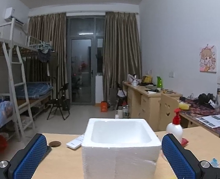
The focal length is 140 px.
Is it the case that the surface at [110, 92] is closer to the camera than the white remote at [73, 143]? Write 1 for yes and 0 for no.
0
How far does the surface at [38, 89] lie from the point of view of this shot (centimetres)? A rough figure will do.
294
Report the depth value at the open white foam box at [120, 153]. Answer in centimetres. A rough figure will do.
26
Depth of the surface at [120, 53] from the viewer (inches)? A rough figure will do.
142
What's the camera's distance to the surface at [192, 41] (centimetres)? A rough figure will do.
149
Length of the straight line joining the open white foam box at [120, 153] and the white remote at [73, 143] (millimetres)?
317
